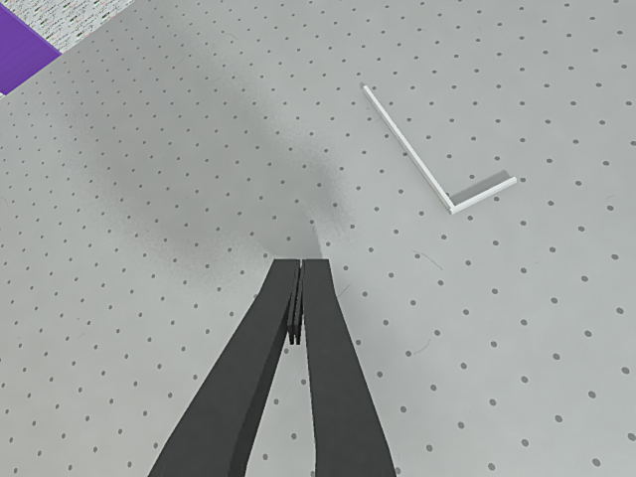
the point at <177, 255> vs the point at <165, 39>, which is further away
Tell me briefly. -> That's the point at <165, 39>.
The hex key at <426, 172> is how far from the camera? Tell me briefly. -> The depth is 11.3 centimeters.
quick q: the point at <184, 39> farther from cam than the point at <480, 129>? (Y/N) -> Y
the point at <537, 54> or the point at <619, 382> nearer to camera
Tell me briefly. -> That would be the point at <619, 382>.
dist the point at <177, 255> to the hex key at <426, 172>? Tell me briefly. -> 13.0 centimeters or so.
